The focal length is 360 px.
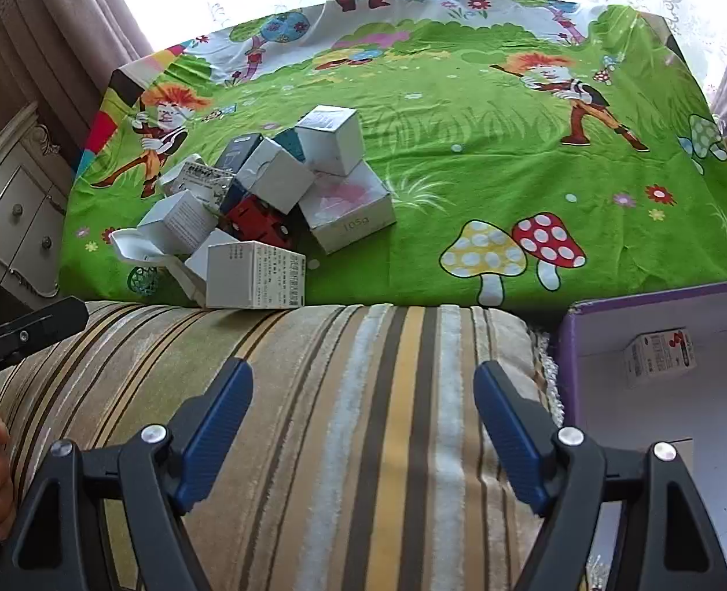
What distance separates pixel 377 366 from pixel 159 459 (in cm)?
11.8

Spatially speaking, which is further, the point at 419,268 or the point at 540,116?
the point at 540,116

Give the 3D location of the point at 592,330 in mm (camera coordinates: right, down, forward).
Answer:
(181, 32, 241)

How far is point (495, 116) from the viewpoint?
341mm

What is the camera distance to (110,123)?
15.92 inches

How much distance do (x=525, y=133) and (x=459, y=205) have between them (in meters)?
0.134

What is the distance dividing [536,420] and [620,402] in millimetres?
277

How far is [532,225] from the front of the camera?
26.3cm

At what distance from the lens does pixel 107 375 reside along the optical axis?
0.184 meters

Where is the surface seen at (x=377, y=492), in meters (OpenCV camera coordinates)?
(0.005, 0.074, 0.119)

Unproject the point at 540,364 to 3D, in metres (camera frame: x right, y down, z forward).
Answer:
(0.111, 0.045, 0.202)

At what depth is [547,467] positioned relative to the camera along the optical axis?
0.067m

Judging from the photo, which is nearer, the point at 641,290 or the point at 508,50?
the point at 641,290

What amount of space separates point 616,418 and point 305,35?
2.549ft

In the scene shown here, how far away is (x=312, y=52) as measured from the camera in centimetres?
54.3

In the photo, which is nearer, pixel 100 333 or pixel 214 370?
pixel 214 370

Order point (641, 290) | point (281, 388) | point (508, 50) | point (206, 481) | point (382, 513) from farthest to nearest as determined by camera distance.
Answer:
point (508, 50) → point (641, 290) → point (281, 388) → point (382, 513) → point (206, 481)

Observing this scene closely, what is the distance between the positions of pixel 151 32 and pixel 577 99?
0.899 m

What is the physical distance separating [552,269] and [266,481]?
23.2cm

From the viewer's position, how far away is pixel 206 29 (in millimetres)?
607

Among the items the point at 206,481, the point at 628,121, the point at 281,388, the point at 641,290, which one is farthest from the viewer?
the point at 628,121

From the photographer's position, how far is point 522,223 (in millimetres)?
265

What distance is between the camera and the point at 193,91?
1.694 ft
